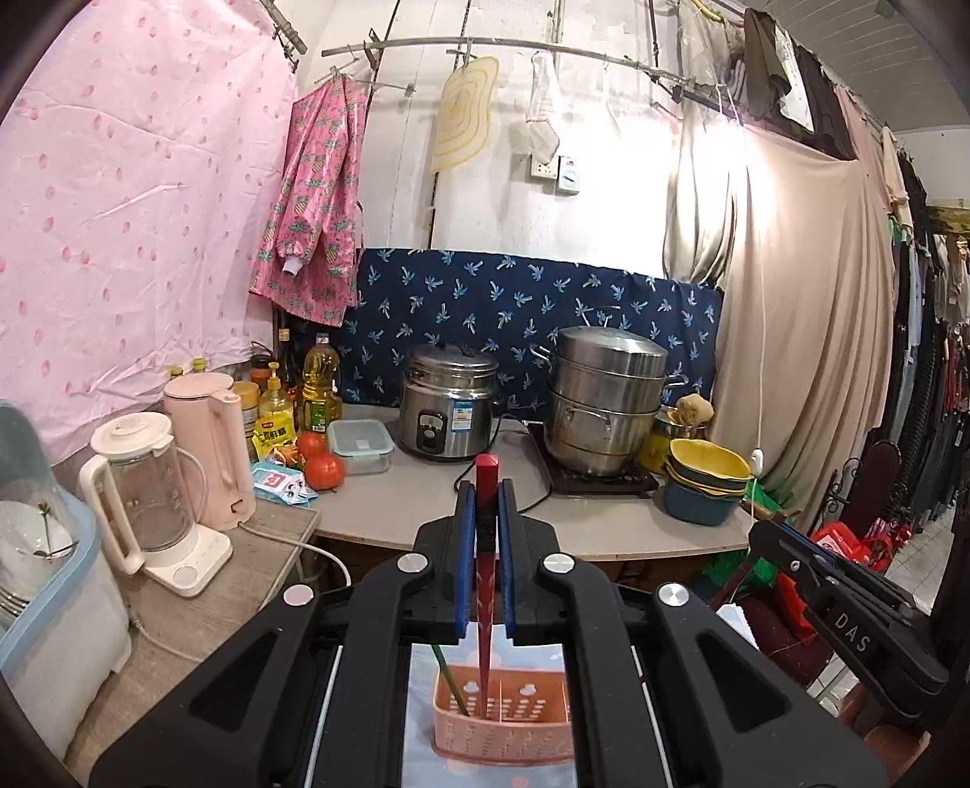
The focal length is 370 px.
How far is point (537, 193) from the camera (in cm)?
110.3
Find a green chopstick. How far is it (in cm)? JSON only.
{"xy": [450, 682], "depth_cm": 28.4}
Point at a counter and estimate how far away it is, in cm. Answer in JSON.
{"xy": [425, 504], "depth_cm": 74.8}
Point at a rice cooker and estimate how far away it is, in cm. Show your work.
Location: (452, 410)
Endpoints: (401, 398), (492, 408)
Apparent span = √((492 - 401)² + (408 - 398)²) = 92 px
Physical span ≈ 22.7 cm
Depth = focal length · physical span / apparent span = 370 · 22.7 / 92 = 91.3 cm
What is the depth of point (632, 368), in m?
0.758
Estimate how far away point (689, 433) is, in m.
0.955
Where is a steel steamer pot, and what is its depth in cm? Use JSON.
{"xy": [607, 407], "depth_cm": 78.7}
